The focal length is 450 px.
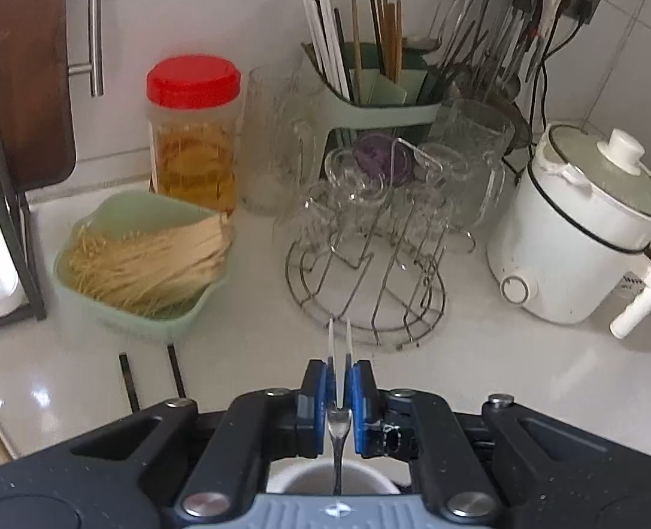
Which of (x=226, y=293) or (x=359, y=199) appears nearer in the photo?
(x=359, y=199)

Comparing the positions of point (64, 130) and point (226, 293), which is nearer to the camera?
point (64, 130)

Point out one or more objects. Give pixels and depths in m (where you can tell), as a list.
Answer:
- green utensil caddy (377,93): 0.496 m
- red-lidded jar (193,130): 0.399 m
- metal fork (336,432)
- white cooker (581,225): 0.398 m
- wire glass rack (371,262)

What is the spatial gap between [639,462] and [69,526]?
0.093m

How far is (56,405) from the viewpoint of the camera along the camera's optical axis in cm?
30.7

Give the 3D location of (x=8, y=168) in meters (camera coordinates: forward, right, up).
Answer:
(0.328, -0.289, 0.088)

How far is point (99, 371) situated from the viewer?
339mm

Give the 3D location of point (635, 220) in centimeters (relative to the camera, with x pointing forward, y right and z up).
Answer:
(36.6, 30.6, 4.4)

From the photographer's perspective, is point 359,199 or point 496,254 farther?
point 496,254

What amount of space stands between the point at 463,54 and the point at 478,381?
440mm

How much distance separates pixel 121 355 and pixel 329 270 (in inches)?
9.04

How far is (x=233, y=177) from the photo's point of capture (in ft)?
1.612

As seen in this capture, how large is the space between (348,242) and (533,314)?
23.5 centimetres

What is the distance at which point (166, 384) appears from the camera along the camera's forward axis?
0.348m

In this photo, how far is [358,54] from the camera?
473 mm

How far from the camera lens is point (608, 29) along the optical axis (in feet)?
2.436

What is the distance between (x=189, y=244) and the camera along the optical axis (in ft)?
1.148

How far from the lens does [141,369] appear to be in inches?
13.84
